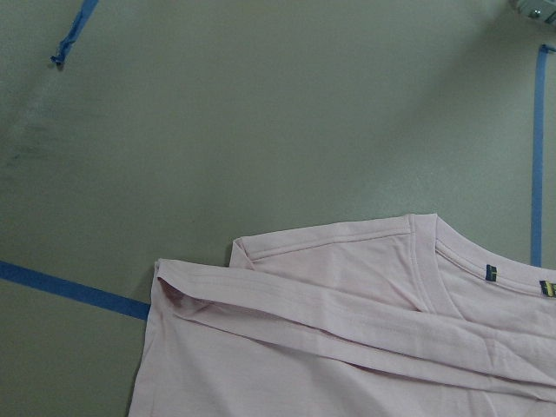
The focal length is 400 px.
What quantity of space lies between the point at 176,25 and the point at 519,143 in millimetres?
312

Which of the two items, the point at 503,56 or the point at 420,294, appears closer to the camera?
the point at 420,294

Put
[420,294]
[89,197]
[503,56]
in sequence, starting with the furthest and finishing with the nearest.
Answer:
1. [503,56]
2. [420,294]
3. [89,197]

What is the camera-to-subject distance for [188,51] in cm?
32.3

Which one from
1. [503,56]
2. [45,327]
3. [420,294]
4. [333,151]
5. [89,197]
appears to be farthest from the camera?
[503,56]

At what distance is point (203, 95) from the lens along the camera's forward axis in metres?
0.31

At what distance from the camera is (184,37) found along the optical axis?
0.33 metres

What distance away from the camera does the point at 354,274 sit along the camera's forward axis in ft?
0.95

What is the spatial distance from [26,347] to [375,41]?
0.35 m

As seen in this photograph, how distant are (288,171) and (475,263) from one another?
161 mm

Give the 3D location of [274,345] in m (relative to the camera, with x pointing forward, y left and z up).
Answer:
(0.262, 0.002, -0.087)

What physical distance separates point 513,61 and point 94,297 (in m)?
0.42

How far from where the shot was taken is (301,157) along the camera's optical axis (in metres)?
0.31

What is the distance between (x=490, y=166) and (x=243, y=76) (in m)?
0.22

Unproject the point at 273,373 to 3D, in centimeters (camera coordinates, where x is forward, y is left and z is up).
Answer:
(25.7, 0.3, -10.4)

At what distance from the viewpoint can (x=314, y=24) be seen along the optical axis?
0.36m

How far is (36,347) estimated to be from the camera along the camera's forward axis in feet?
0.78

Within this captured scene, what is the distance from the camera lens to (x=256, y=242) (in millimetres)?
283

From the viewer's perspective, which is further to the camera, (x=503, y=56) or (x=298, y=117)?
(x=503, y=56)

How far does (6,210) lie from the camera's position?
0.852ft

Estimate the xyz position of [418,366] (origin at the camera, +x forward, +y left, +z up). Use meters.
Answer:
(0.276, -0.096, -0.106)

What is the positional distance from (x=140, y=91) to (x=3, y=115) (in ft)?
0.31

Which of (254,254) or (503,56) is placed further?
(503,56)
